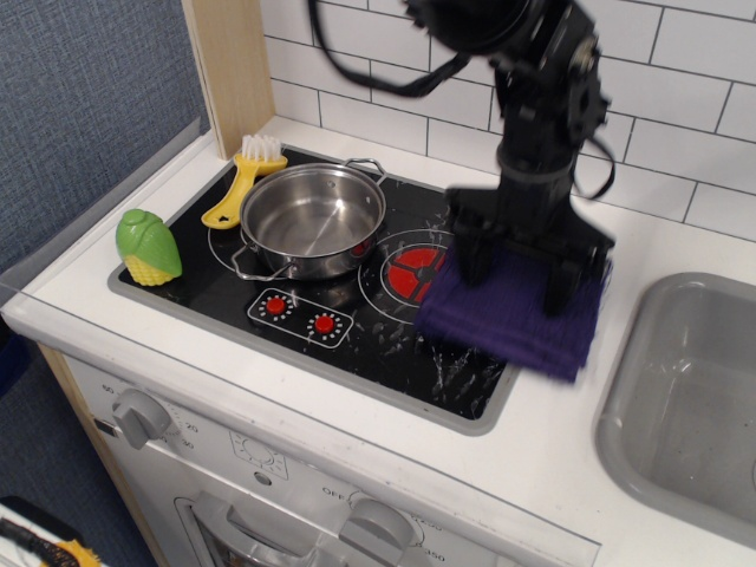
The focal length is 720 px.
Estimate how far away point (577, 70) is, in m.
0.322
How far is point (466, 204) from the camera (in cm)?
42.7
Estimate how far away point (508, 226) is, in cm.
41.3
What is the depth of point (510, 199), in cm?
40.0
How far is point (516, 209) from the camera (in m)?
0.403
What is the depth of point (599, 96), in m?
0.356
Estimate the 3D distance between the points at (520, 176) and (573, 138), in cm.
3.3
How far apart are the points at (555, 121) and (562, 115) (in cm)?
0.6
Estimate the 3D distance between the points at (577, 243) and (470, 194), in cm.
7.2
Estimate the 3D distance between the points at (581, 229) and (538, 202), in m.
0.036
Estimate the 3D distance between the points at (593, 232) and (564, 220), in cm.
1.8
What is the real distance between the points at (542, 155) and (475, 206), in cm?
6.9
